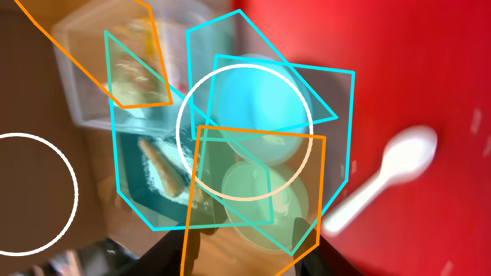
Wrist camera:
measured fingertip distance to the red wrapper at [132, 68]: 45 cm
